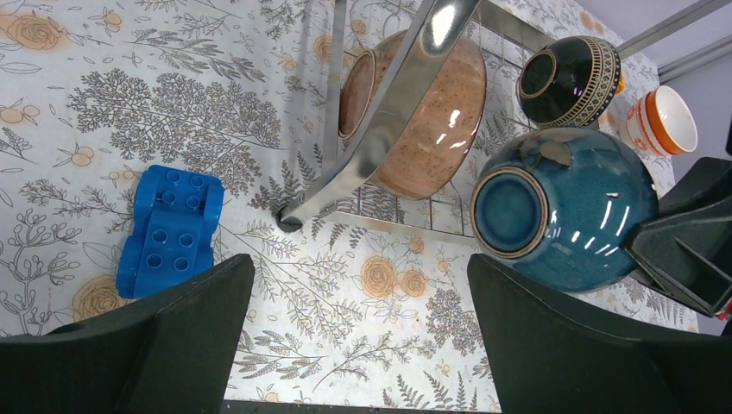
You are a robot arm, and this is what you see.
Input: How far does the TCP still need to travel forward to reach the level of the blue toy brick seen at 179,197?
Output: 9.8 cm
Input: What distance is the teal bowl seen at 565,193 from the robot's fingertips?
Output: 13.8 cm
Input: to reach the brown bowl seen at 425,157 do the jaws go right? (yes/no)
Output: yes
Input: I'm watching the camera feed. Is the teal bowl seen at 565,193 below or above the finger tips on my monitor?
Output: above
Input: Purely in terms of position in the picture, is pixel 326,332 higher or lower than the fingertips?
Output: lower
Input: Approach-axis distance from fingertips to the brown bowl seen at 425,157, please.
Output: 9.9 cm
